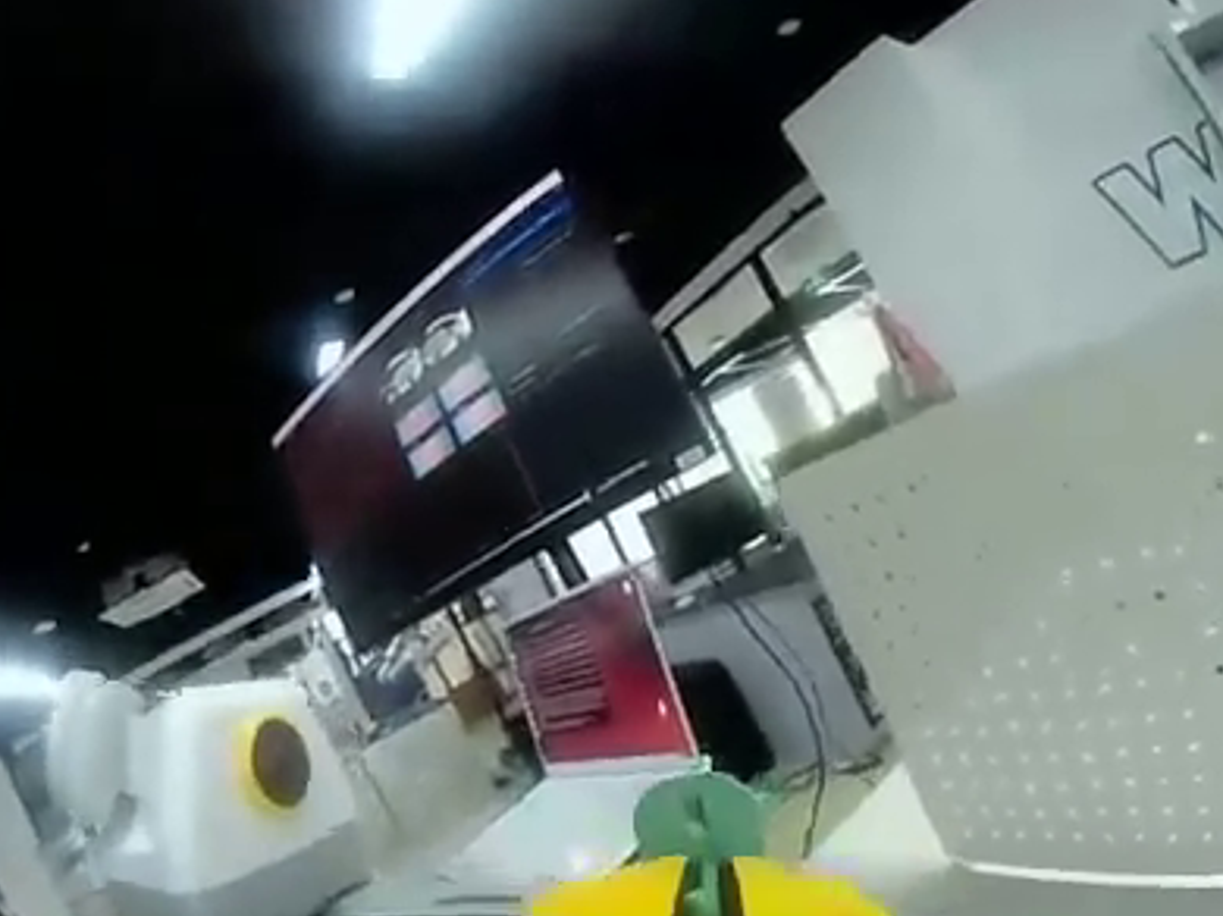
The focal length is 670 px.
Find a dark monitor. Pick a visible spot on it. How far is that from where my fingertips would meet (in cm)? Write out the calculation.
Where the fingertips would meet: at (754, 820), depth ≈ 12.8 cm
Dark monitor: at (704, 528), depth ≈ 301.8 cm
Ahead = object depth - fingertip depth = 301.8 - 12.8 = 289.0 cm
Right of the fingertips ≈ 0.8 cm
Down from the fingertips ≈ -15.0 cm
Total distance = √(ahead² + right² + down²) = √(289.0² + 0.8² + (-15.0)²) = 289.4 cm
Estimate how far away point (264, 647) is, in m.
5.173
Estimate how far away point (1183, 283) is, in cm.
191.6
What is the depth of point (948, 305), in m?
2.580
